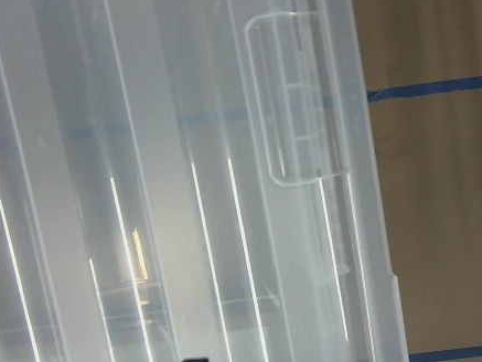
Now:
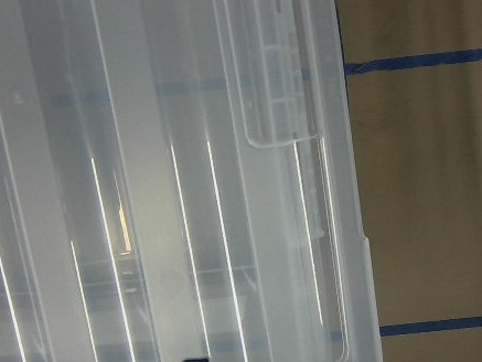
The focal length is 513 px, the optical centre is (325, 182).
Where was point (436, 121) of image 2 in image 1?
[453, 147]
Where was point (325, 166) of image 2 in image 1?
[352, 198]
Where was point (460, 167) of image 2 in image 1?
[479, 192]
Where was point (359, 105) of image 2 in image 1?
[376, 132]
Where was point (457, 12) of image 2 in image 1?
[472, 39]
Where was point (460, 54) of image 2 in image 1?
[476, 80]
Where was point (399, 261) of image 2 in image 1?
[420, 288]
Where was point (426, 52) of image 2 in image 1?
[442, 79]
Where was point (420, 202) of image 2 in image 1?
[440, 228]
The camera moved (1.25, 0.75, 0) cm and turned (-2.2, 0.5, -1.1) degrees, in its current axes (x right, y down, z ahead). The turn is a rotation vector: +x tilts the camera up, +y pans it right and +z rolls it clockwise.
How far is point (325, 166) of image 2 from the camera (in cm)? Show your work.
Same point in image 1: (352, 198)
Lens distortion: small
Corrected for the turn = (352, 198) rotated by (2.2, -0.5, 1.1) degrees = (347, 179)
Disparity in x = 347 - 325 = 22 px
Pixels from centre = 347 - 325 = 22 px
Depth = (focal length * move right - pixels from centre * move ahead) / disparity = (513 * 1.25 - 22 * 0) / 22 = (641.25 - 0) / 22 = 641.25 / 22 = 29.1 cm
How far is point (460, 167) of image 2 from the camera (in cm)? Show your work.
Same point in image 1: (479, 192)
Lens distortion: small
Corrected for the turn = (479, 192) rotated by (2.2, -0.5, 1.1) degrees = (474, 175)
Disparity in x = 474 - 460 = 14 px
Pixels from centre = 474 - 325 = 149 px
Depth = (focal length * move right - pixels from centre * move ahead) / disparity = (513 * 1.25 - 149 * 0) / 14 = (641.25 - 0) / 14 = 641.25 / 14 = 45.8 cm
